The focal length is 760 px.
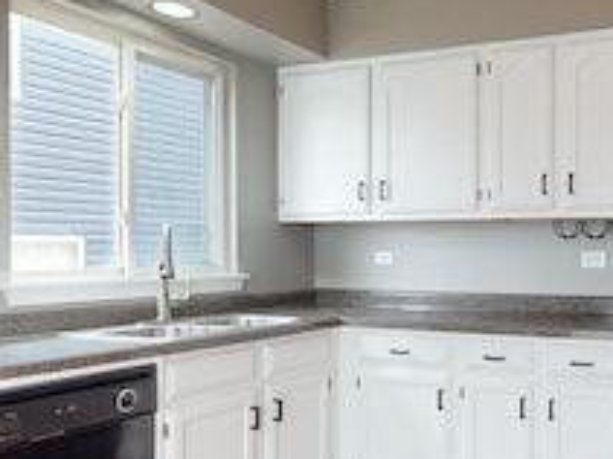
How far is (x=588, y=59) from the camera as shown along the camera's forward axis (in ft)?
10.8

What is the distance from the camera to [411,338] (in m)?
3.42

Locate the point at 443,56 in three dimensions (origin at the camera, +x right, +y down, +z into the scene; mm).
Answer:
(673, -821, 3736)

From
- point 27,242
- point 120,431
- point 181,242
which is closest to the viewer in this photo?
point 120,431

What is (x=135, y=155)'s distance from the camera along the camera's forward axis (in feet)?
12.0

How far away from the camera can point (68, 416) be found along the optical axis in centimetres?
245

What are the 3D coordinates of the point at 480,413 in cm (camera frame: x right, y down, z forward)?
(75, 80, 319)

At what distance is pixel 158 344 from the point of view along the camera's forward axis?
2.73 m

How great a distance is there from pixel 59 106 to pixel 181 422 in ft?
4.39

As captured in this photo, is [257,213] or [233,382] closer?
[233,382]

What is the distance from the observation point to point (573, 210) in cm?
327

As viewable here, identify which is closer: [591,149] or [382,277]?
[591,149]

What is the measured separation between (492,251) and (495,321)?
21.8 inches

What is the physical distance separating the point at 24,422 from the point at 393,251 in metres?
2.29

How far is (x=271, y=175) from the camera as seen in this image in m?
4.30

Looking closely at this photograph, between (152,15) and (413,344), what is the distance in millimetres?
1772

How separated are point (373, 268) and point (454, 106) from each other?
107 cm

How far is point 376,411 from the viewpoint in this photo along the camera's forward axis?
11.5 ft

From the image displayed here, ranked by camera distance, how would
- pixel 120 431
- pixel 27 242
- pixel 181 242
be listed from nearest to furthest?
pixel 120 431
pixel 27 242
pixel 181 242

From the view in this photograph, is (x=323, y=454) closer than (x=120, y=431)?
No

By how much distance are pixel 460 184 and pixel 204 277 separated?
4.19ft

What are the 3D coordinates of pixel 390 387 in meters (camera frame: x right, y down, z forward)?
(0.39, 0.72, 3.47)

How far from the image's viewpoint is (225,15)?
3.58 meters
